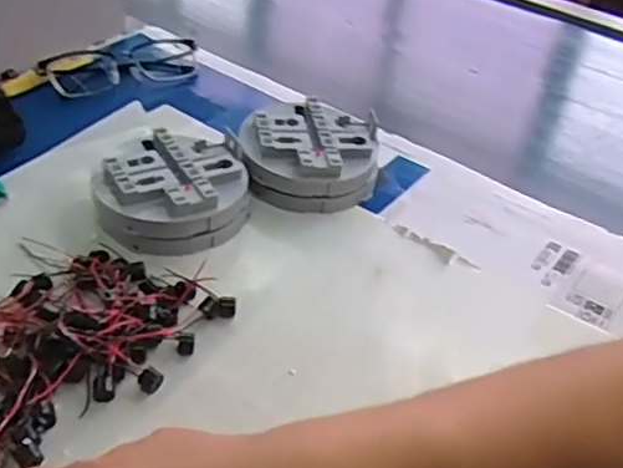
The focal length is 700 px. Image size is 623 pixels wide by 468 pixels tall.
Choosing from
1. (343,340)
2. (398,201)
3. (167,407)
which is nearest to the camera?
(167,407)

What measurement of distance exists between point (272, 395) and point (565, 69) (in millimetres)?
539

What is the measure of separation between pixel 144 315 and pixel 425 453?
219mm

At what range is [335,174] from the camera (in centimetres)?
49.3

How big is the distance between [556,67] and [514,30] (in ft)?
0.662

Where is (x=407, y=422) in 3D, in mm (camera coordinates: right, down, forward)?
(34, 66, 247)

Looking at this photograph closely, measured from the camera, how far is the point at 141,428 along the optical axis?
36.0cm

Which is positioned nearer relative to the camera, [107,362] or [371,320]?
[107,362]

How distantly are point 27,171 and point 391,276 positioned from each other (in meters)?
0.273

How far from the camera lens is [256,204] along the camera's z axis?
508 mm

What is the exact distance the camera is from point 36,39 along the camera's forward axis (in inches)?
26.23

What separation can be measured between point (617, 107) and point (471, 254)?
314 millimetres

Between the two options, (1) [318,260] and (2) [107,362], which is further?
(1) [318,260]

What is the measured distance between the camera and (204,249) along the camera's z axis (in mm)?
471

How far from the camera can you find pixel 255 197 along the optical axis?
51.1 cm

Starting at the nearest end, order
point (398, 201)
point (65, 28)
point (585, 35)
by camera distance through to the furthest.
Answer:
point (398, 201) < point (65, 28) < point (585, 35)

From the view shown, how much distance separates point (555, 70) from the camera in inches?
29.28

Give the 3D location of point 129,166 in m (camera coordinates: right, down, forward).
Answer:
(-0.122, -0.045, 0.472)

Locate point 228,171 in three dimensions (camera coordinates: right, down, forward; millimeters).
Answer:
(-57, -43, 480)

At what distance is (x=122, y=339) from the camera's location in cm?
38.3

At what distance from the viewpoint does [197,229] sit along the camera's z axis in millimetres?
456

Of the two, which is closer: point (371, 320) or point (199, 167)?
point (371, 320)
